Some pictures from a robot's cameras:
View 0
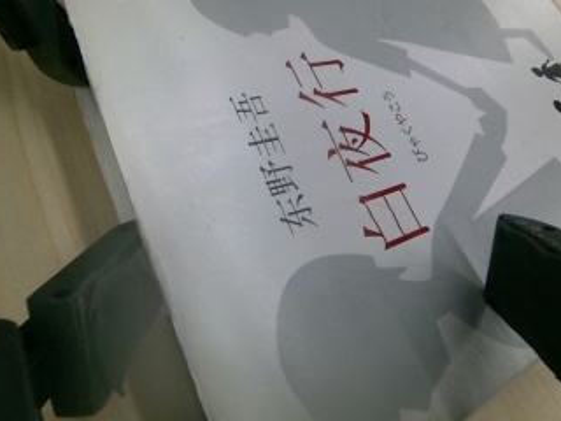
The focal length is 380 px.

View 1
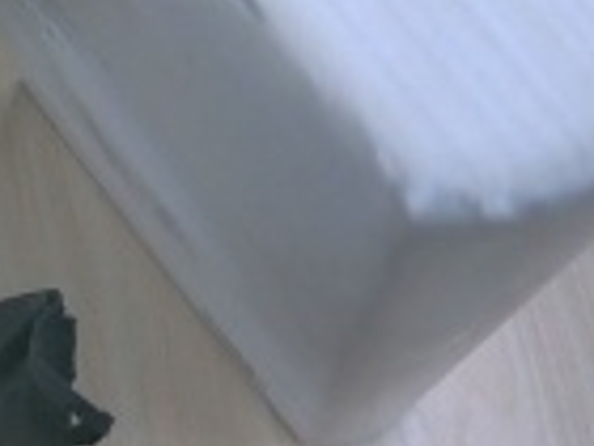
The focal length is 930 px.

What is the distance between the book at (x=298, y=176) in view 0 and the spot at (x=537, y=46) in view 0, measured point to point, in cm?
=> 15.6 cm
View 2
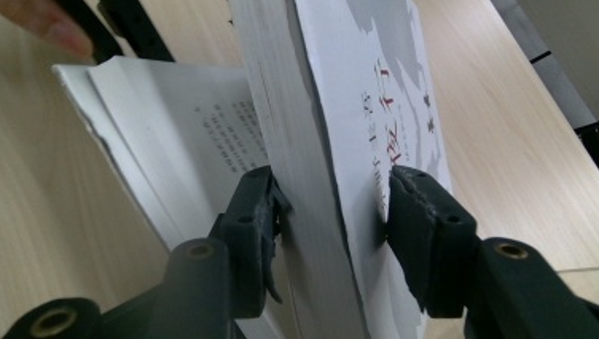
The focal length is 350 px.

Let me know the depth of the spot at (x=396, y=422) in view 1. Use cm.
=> 26.1 cm
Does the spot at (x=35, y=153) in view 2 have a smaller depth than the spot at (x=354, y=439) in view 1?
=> yes
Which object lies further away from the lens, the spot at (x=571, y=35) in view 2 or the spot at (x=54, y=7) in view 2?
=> the spot at (x=571, y=35) in view 2
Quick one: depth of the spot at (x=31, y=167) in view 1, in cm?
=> 29.0 cm
